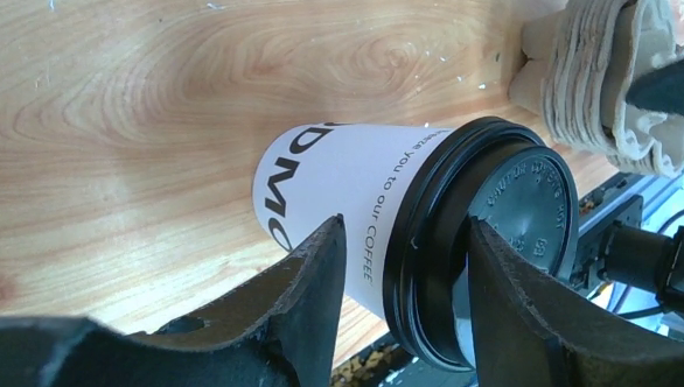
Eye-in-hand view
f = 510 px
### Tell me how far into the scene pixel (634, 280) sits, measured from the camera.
About 49.5 cm from the camera.

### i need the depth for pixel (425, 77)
Roughly 29.2 cm from the viewpoint.

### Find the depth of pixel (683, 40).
Close to 58.9 cm.

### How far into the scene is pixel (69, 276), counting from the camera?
The camera is 19.5 cm from pixel (69, 276).

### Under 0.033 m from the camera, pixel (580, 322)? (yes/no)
no

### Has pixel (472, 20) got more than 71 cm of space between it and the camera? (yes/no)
no

